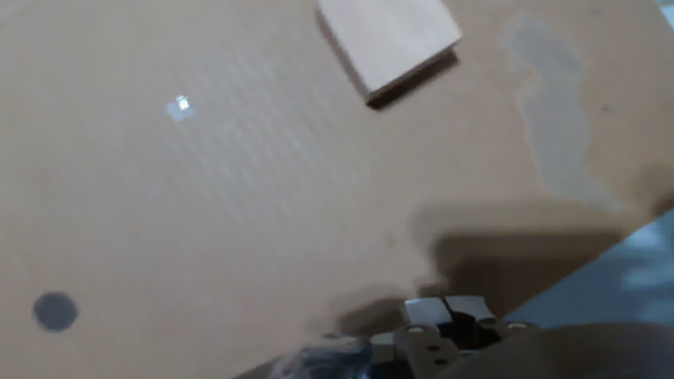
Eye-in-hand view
**Question:** Depth estimate for the block at (388, 22), please.
**Answer:** 28.8 cm

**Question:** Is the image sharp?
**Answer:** No, it's rather blurry.

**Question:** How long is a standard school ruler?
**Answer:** About 30 cm (12 inches).

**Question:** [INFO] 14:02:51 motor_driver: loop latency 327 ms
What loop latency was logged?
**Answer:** The logged loop latency was 327 ms.

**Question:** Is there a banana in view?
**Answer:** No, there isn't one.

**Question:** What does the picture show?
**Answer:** A blurry view of a tan surface with a pale block near the top, a dark round spot at the lower left, and part of a gripper at the bottom edge.

